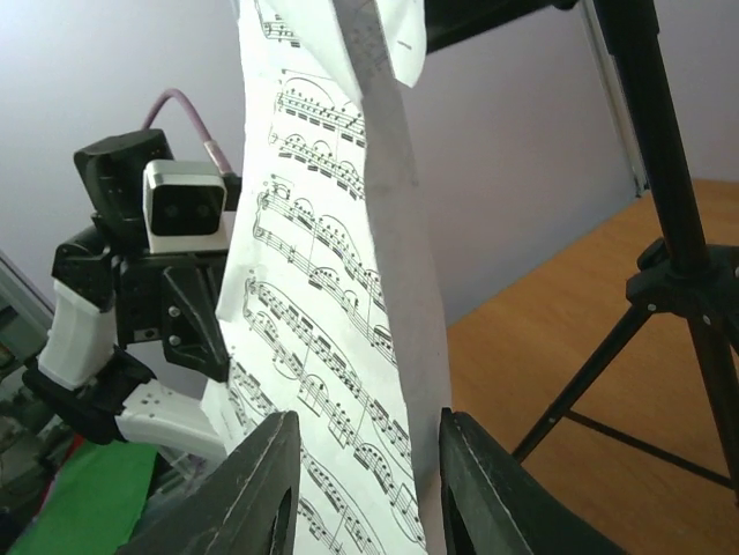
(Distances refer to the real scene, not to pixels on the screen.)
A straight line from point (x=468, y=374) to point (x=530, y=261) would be 31.5 centimetres long.
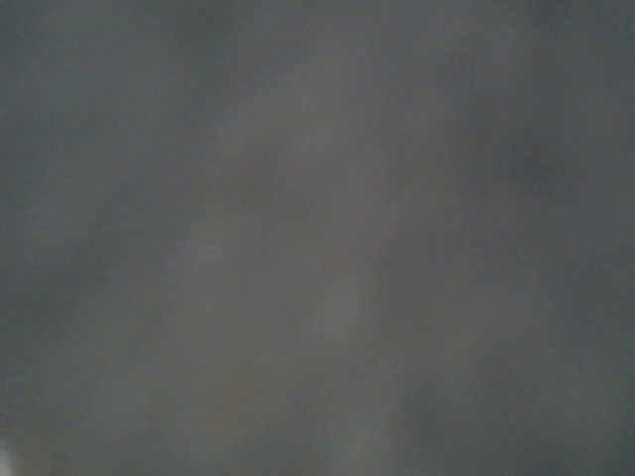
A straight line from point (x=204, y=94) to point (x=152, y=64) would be 0.3 centimetres long.
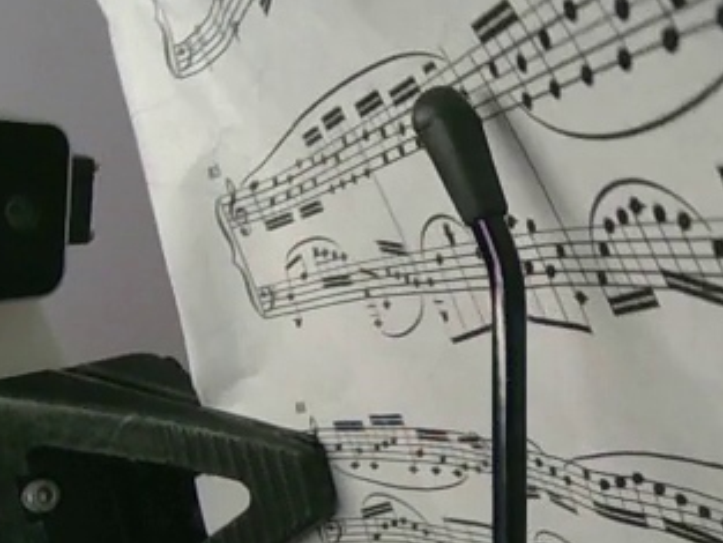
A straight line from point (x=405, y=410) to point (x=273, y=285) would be 3.5 centimetres long.
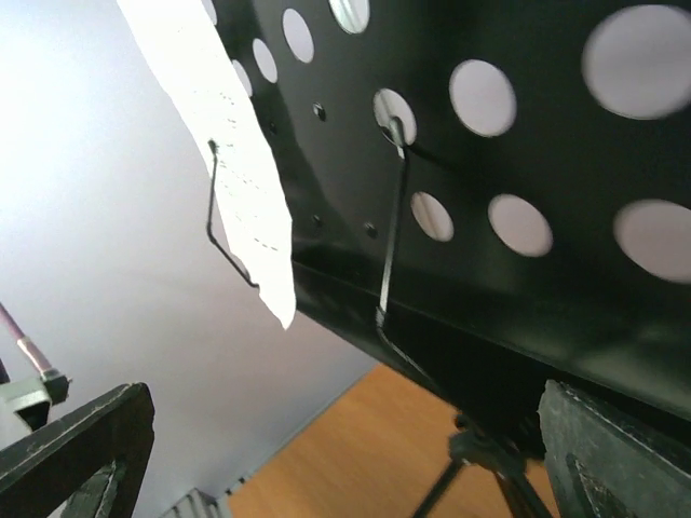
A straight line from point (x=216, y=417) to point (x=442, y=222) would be 75.8 centimetres long.
